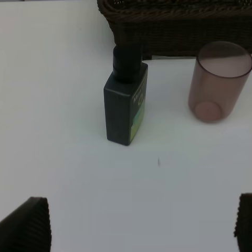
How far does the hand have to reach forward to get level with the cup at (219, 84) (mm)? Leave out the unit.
268

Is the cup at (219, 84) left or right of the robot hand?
right

